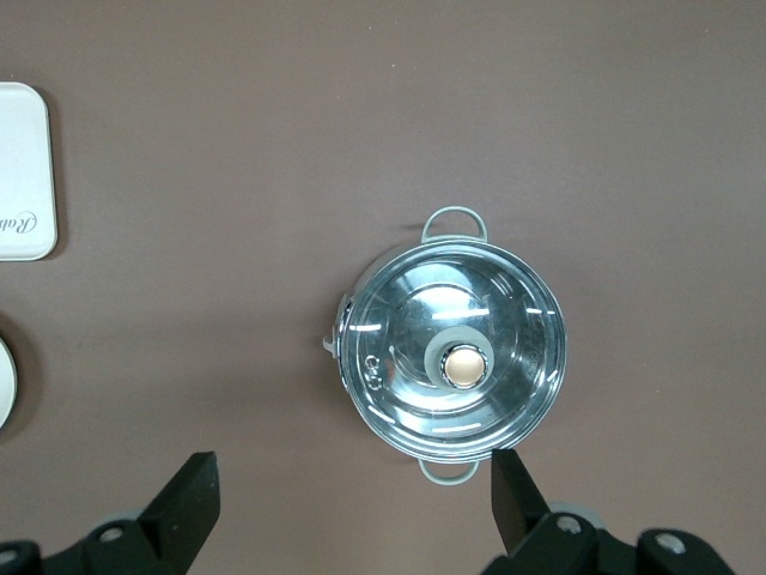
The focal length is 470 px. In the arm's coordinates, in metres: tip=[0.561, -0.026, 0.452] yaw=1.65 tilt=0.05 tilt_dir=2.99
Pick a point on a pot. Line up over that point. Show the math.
Pot: pixel (448, 342)
Going straight down, the gripper lands at: (369, 321)
Offset right in the image ≈ 0.077 m
Offset up in the image ≈ -0.012 m
Image right, in the arm's axes = (cos(yaw), sin(yaw)) = (cos(1.65), sin(1.65)) = (-0.079, 0.997)
Image up, in the arm's axes = (-sin(yaw), cos(yaw)) = (-0.997, -0.079)
Move = offset right × image right + offset up × image up = 0.077 × (-0.079, 0.997) + (-0.012) × (-0.997, -0.079) = (0.006, 0.078) m
New position = tip + move = (0.561, -0.026) + (0.006, 0.078) = (0.567, 0.052) m
Distance to move = √(0.006² + 0.078²) = 0.078 m
Lined up already (within 0.02 m)? 0.078 ≥ 0.02, so no
